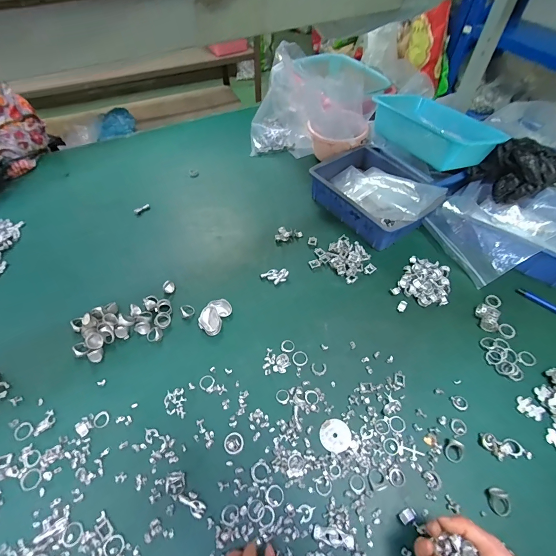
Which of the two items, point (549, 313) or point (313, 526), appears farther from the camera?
point (549, 313)

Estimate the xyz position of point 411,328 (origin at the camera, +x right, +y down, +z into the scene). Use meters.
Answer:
(0.229, 0.086, 0.549)

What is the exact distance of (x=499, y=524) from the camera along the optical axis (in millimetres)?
387

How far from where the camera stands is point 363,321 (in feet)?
1.83

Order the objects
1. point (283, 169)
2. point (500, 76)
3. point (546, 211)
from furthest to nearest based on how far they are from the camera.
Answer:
point (500, 76) → point (283, 169) → point (546, 211)

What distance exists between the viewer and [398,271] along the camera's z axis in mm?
620

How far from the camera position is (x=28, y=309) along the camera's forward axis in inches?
22.27

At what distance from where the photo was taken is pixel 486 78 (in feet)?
6.81

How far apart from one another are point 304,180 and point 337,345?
42.6cm

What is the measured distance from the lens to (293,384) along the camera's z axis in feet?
1.60

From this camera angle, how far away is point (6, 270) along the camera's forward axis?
2.014ft

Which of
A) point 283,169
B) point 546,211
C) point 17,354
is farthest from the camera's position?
point 283,169

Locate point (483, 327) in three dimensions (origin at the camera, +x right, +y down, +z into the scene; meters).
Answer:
(0.352, 0.085, 0.546)

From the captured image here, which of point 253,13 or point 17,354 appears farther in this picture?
point 17,354

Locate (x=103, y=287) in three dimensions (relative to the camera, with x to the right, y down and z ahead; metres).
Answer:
(-0.331, 0.018, 0.604)

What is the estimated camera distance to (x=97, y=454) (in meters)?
0.43

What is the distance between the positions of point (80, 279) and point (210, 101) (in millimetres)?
1796

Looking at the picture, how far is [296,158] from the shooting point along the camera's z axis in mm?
855

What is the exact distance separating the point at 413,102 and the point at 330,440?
0.80 metres

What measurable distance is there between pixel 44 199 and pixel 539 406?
1.02 m

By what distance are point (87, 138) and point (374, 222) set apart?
1.69 metres

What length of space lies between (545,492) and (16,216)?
103.6 cm

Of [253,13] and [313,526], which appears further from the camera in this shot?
[313,526]
